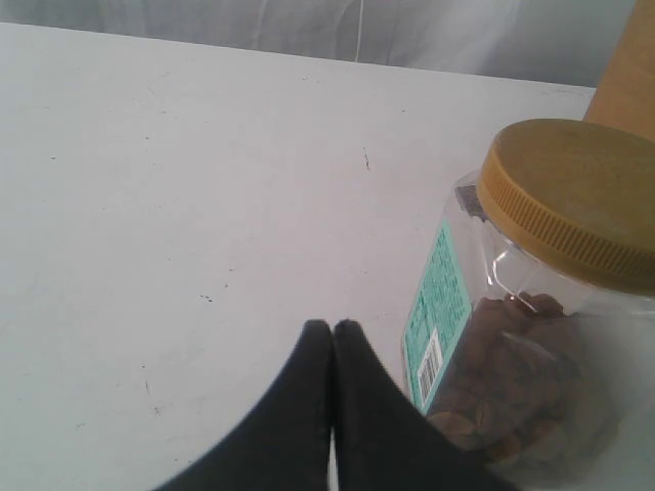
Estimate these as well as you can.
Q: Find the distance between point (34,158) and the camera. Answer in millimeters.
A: 422 millimetres, roughly.
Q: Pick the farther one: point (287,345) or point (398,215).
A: Point (398,215) is deeper.
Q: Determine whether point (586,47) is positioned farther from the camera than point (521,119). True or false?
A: True.
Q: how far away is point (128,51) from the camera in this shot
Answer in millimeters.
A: It's 618 millimetres away.
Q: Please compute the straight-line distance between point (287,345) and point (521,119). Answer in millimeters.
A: Somewhere around 452 millimetres.
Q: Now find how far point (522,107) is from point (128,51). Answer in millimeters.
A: Approximately 494 millimetres.
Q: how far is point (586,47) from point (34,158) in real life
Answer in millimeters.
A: Roughly 723 millimetres.
